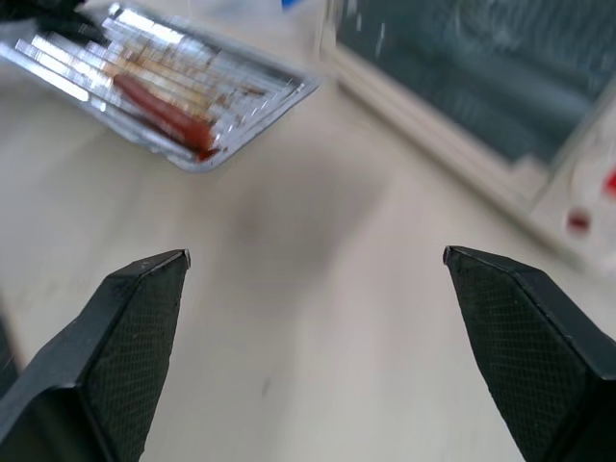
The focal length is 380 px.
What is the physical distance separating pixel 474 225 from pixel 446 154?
61 millimetres

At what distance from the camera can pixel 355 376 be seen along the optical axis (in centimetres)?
20.4

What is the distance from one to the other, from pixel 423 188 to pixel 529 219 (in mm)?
81

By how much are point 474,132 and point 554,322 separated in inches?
9.92

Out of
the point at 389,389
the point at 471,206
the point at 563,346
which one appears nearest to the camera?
the point at 563,346

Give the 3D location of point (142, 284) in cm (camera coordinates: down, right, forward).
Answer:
(1.0, -3.1, 7.3)

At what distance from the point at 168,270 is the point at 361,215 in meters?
0.217

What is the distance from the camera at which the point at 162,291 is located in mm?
83

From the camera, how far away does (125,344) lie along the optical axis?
66 mm

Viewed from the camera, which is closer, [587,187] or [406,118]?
[587,187]

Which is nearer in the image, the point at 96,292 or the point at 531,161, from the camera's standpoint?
the point at 96,292

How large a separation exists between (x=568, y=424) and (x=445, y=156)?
26.9 centimetres

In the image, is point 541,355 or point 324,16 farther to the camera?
point 324,16

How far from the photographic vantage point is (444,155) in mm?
303

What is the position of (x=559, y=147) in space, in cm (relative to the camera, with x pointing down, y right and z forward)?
(-5.4, 16.8, 24.6)

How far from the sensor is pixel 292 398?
0.196 m

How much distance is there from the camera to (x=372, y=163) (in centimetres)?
32.9

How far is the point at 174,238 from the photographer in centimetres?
26.0

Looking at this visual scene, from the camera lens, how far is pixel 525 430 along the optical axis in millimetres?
69

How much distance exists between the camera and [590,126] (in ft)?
0.699

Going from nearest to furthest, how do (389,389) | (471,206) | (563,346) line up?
1. (563,346)
2. (389,389)
3. (471,206)

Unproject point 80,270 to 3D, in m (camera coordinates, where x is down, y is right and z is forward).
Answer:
(0.026, -0.142, 0.241)
